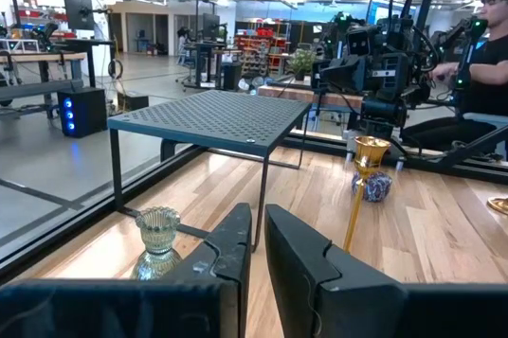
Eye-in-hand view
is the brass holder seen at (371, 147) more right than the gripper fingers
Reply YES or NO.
YES

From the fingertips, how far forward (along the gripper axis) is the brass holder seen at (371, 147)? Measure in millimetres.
174 millimetres

